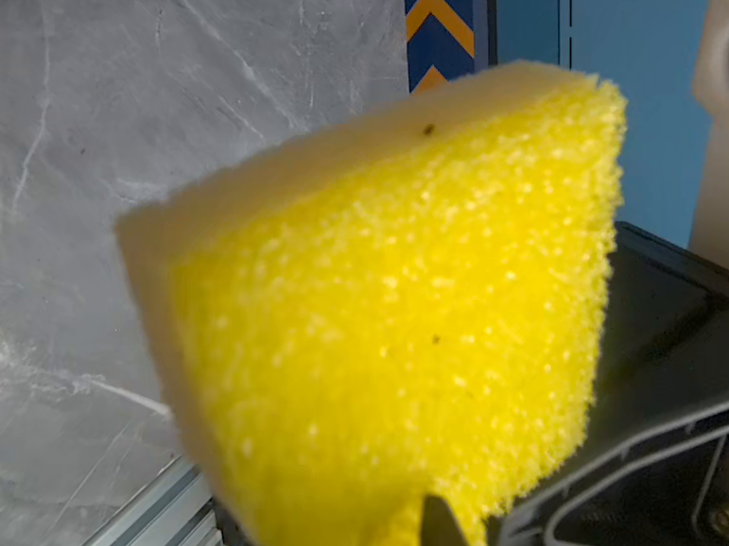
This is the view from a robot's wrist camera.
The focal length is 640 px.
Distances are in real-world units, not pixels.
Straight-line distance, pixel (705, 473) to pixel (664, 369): 2.7 centimeters.
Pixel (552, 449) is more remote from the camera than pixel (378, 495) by 2.5 centimeters.
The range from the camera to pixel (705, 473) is 14.7 centimeters.
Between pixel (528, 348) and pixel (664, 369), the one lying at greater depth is pixel (664, 369).
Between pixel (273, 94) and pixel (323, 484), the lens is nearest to pixel (323, 484).
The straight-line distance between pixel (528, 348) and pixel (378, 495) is 3.2 centimeters.
